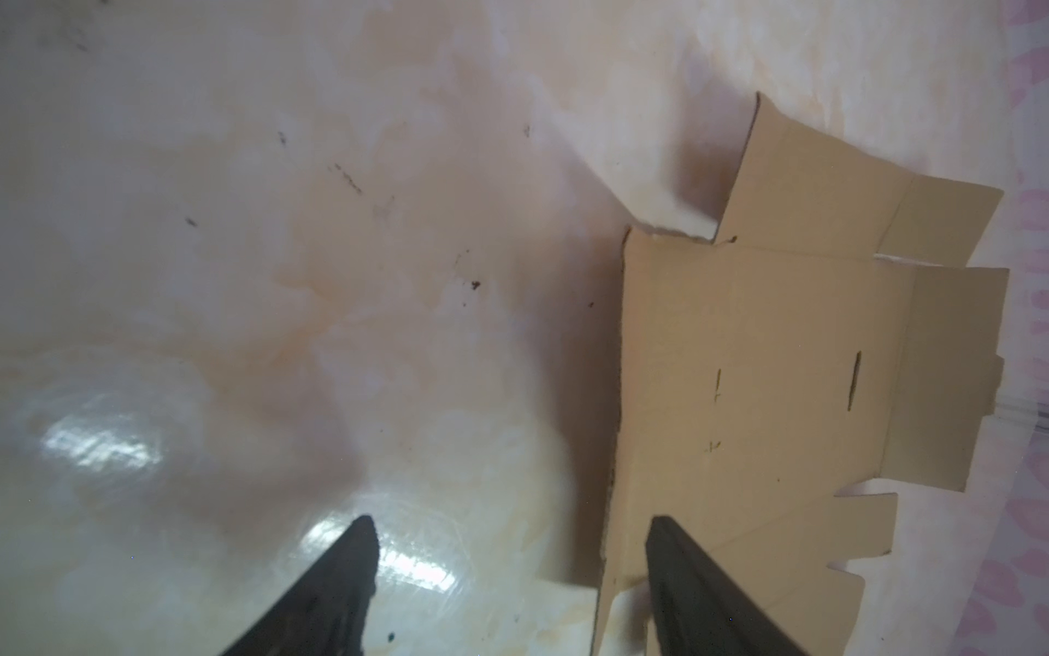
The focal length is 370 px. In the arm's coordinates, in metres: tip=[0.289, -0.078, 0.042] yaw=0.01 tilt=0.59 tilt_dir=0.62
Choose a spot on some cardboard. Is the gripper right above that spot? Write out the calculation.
Cardboard: at (814, 365)
Where the gripper would land: (465, 472)
Gap right in the picture ≈ 0.224 m
Gap up in the picture ≈ 0.009 m
Picture right, in the arm's axes = (cos(yaw), sin(yaw)) = (cos(0.01), sin(0.01)) = (1.000, 0.010)
Picture up, in the arm's axes = (-sin(yaw), cos(yaw)) = (-0.010, 1.000)
Move = gap right · picture right + gap up · picture up = 0.224 · (1.000, 0.010) + 0.009 · (-0.010, 1.000) = (0.224, 0.011) m
New position = tip + move = (0.289, -0.078) + (0.224, 0.011) = (0.513, -0.067) m
Length of the move = √(0.224² + 0.011²) = 0.224 m
Lined up (within 0.02 m)? 0.224 ≥ 0.02, so no
